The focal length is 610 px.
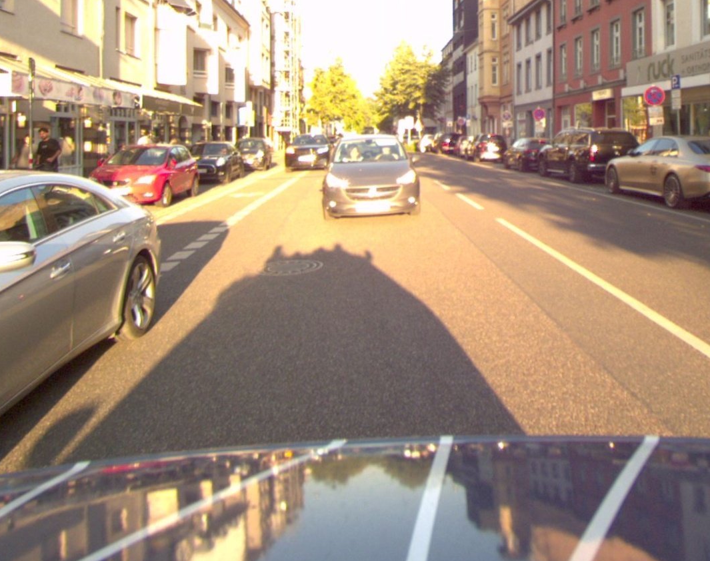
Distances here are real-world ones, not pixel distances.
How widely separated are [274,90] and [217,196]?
46.8 meters

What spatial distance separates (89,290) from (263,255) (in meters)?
4.56

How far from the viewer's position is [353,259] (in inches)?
319

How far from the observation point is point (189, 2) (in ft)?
104

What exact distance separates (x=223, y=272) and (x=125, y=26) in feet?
66.7

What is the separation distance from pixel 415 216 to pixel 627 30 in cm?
1740

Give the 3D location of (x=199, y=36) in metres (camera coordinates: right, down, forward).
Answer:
(-8.54, -13.48, 33.28)

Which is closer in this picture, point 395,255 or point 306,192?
point 395,255

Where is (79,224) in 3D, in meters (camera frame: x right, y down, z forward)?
(-1.93, -0.44, 4.73)

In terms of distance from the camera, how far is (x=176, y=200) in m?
16.9

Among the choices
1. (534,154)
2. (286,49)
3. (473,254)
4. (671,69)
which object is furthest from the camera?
(286,49)

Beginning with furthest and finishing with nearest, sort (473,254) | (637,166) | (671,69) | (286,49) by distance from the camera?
1. (286,49)
2. (671,69)
3. (637,166)
4. (473,254)

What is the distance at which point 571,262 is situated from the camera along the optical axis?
732cm

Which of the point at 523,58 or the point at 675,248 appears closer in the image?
the point at 675,248

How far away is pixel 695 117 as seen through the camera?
57.8ft

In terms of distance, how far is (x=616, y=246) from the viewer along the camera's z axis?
8157 mm

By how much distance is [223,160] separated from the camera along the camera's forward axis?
2098cm

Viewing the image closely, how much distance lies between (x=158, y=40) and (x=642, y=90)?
21.1m

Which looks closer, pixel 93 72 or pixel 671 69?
pixel 671 69

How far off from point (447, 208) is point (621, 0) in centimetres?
1646

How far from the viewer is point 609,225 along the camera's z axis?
9.97 metres

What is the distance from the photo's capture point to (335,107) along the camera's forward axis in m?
64.1

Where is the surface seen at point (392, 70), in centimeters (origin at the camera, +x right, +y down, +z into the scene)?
(406, -2235, 6296)
